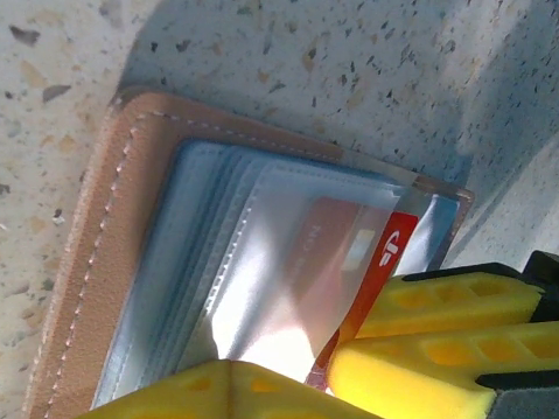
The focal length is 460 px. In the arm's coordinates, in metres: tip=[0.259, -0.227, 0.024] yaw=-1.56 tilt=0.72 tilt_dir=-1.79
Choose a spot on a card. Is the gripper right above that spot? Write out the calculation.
Card: at (397, 252)
Going straight down, the gripper lands at: (186, 341)
Offset right in the image: about 0.058 m
Offset up in the image: about 0.003 m
Image right, in the arm's axes = (cos(yaw), sin(yaw)) = (cos(-1.56), sin(-1.56)) = (0.011, -1.000)
Image up, in the arm's axes = (-sin(yaw), cos(yaw)) = (1.000, 0.011)
Move = offset right * image right + offset up * image up = 0.058 * (0.011, -1.000) + 0.003 * (1.000, 0.011) = (0.004, -0.058) m
Goal = tip + move = (0.259, -0.227) + (0.004, -0.058) = (0.263, -0.285) m
Distance to move = sqrt(0.004^2 + (-0.058)^2) = 0.058 m
Lined up (within 0.02 m)? 0.058 >= 0.02, so no
